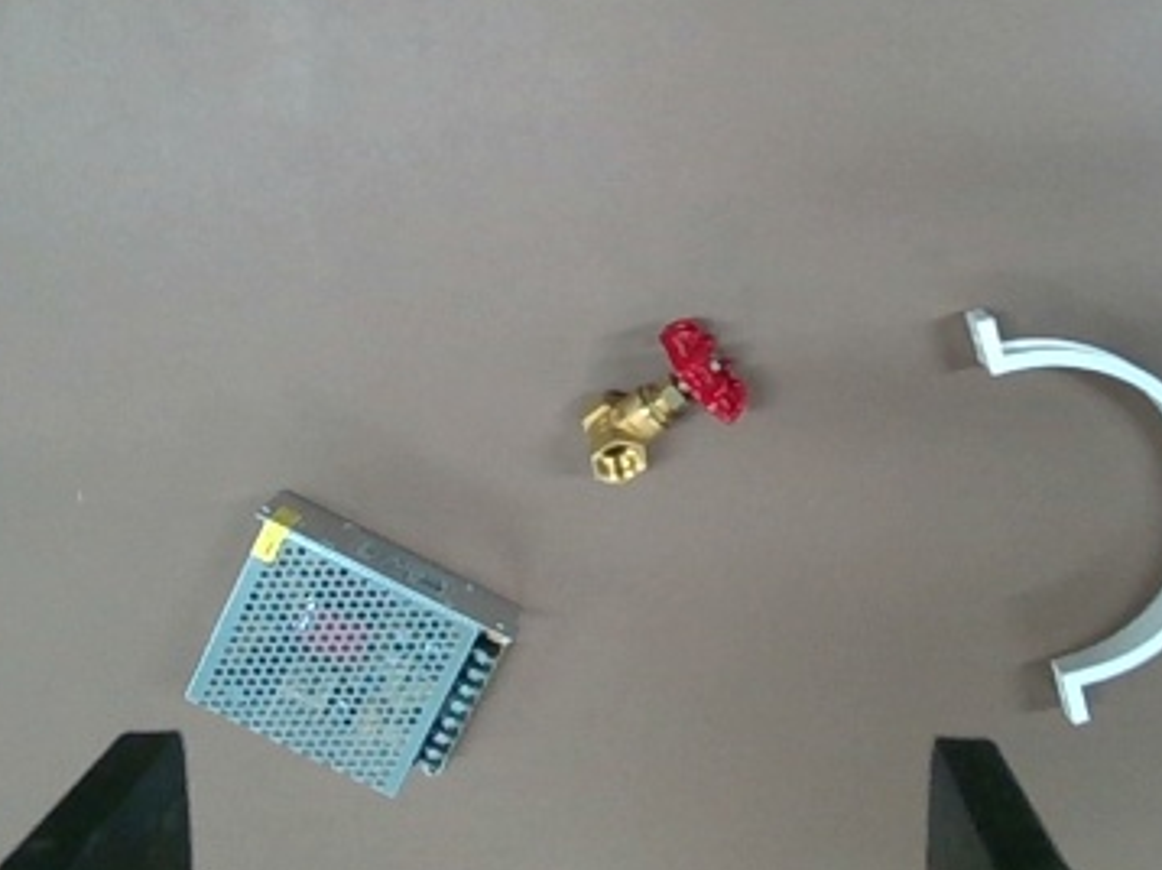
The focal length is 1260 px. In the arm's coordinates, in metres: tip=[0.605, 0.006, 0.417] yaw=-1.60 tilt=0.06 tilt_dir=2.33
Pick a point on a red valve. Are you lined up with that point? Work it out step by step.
Red valve: at (702, 368)
Where the gripper would land: (655, 344)
Gap right in the picture ≈ 0.021 m
Gap up in the picture ≈ -0.004 m
Picture right, in the arm's axes = (cos(yaw), sin(yaw)) = (cos(-1.60), sin(-1.60)) = (-0.029, -1.000)
Picture up, in the arm's axes = (-sin(yaw), cos(yaw)) = (1.000, -0.029)
Move = gap right × picture right + gap up × picture up = 0.021 × (-0.029, -1.000) + (-0.004) × (1.000, -0.029) = (-0.005, -0.021) m
New position = tip + move = (0.605, 0.006) + (-0.005, -0.021) = (0.600, -0.015) m
Distance to move = √((-0.005)² + (-0.021)²) = 0.022 m
Lined up (within 0.02 m)? 0.022 ≥ 0.02, so no
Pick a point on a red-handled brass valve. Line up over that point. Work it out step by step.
Red-handled brass valve: at (621, 423)
Where the gripper would land: (655, 344)
Gap right in the picture ≈ -0.015 m
Gap up in the picture ≈ -0.031 m
Picture right, in the arm's axes = (cos(yaw), sin(yaw)) = (cos(-1.60), sin(-1.60)) = (-0.029, -1.000)
Picture up, in the arm's axes = (-sin(yaw), cos(yaw)) = (1.000, -0.029)
Move = gap right × picture right + gap up × picture up = -0.015 × (-0.029, -1.000) + (-0.031) × (1.000, -0.029) = (-0.031, 0.016) m
New position = tip + move = (0.605, 0.006) + (-0.031, 0.016) = (0.574, 0.022) m
Distance to move = √((-0.031)² + 0.016²) = 0.035 m
Already lined up (within 0.02 m)? 0.035 ≥ 0.02, so no
